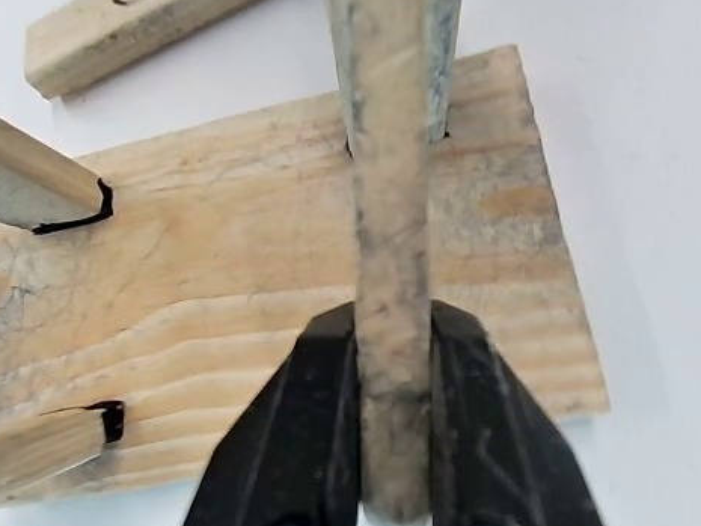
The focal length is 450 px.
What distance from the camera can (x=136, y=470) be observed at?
0.154 metres

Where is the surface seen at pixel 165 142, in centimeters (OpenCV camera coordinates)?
(-6.8, -4.5, 17.5)

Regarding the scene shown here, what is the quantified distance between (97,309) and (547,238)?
156 millimetres

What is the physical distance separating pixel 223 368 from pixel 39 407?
7.0cm

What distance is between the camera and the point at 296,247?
0.496ft

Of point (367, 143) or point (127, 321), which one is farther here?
point (127, 321)

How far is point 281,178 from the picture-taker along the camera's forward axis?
161 mm

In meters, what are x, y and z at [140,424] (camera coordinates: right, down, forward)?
(-0.069, 0.053, 0.155)

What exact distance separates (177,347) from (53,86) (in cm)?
16.1

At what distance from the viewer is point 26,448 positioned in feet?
0.428

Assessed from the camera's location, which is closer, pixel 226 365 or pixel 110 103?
pixel 226 365

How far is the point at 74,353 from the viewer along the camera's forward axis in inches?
6.50

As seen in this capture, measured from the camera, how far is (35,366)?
0.169m

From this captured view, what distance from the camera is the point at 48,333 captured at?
6.68 inches

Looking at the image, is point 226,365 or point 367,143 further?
point 226,365

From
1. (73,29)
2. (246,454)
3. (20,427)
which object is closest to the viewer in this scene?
(246,454)

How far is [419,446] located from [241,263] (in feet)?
0.329

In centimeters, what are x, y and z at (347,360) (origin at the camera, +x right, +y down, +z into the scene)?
(0.0, 1.5, 7.0)

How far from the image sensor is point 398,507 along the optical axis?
7.3 centimetres

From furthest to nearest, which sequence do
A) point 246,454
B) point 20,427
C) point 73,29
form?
point 73,29 > point 20,427 > point 246,454

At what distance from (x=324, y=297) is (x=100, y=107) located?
0.169 meters

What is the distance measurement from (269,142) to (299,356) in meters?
0.116

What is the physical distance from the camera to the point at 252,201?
6.31 inches
